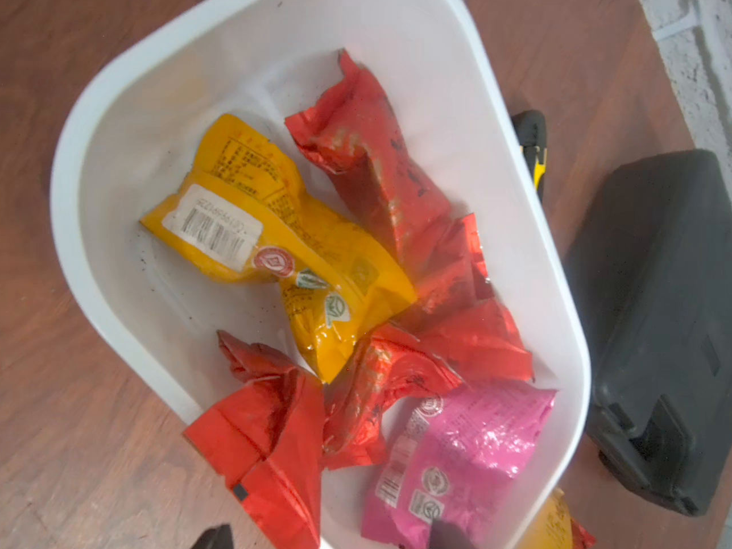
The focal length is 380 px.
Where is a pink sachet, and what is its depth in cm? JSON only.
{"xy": [452, 461], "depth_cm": 20.8}
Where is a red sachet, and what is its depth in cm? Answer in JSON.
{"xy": [270, 449], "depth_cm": 11.0}
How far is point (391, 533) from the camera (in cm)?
20.2
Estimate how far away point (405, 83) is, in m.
0.17
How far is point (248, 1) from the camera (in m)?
0.11
